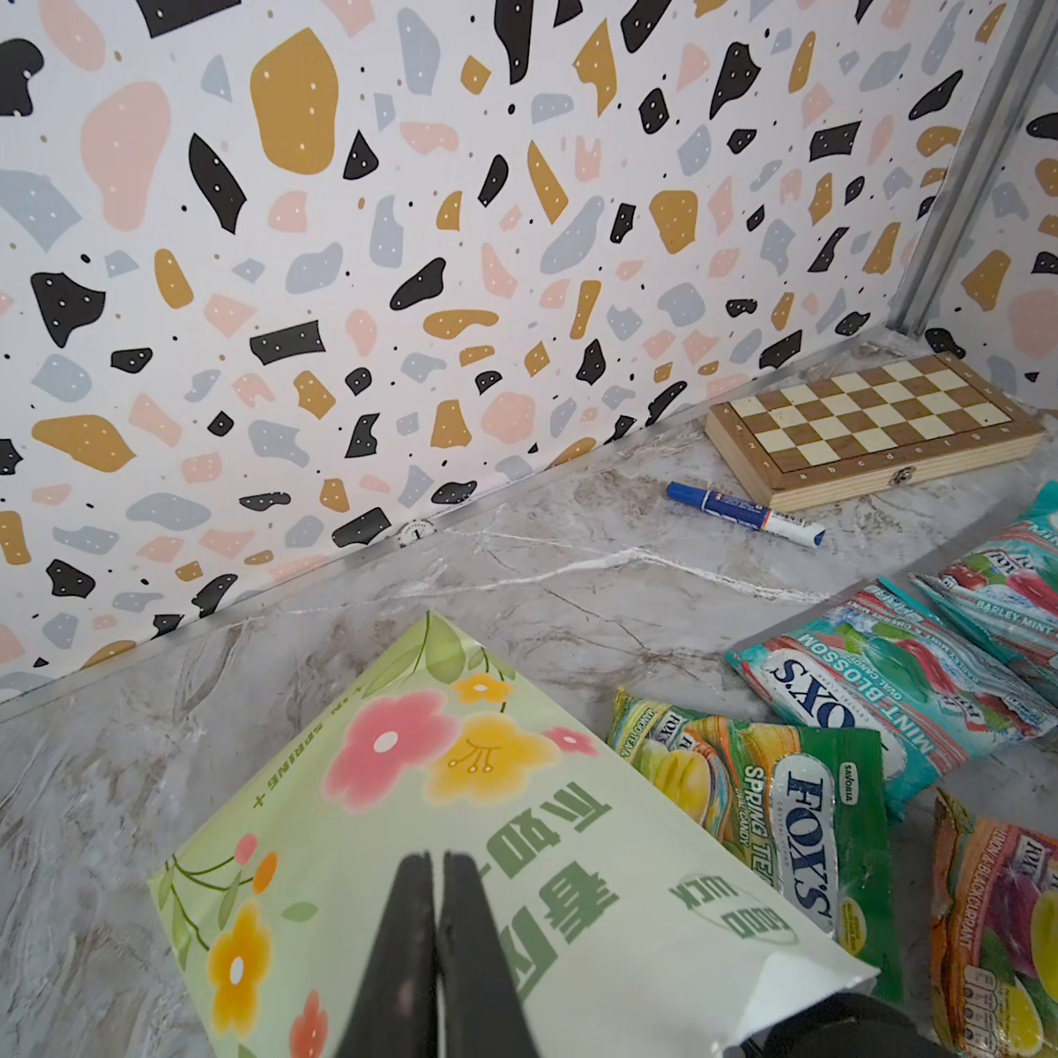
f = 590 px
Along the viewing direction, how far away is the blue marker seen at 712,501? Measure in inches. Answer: 20.8 in
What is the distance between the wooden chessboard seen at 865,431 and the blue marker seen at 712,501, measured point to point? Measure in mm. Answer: 151 mm
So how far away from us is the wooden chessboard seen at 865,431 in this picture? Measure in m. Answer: 0.532 m
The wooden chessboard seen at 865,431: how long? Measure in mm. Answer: 250 mm
